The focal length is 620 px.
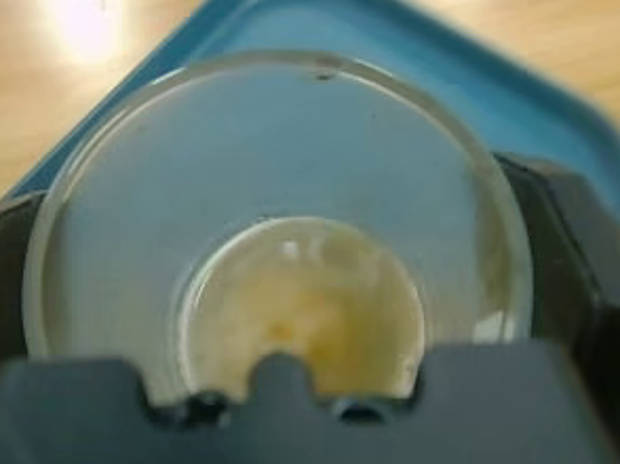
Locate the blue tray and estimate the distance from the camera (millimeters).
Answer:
[543, 104], 226 millimeters

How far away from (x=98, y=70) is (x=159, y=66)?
0.028 meters

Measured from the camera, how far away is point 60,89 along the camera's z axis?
9.42 inches

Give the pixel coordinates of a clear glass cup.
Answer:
(277,157)

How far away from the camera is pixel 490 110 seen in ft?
0.752

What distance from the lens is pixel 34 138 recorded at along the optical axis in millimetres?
232

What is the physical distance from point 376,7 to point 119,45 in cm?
10.3

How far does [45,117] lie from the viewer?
23.5cm

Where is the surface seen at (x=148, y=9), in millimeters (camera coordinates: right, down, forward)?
(-66, -91, 252)

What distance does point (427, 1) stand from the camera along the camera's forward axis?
0.814ft

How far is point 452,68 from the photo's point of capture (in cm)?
23.5

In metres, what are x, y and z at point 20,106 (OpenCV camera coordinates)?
(-0.113, -0.049, 0.237)

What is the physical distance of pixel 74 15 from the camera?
0.252 metres

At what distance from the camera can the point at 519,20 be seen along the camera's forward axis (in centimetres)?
24.4
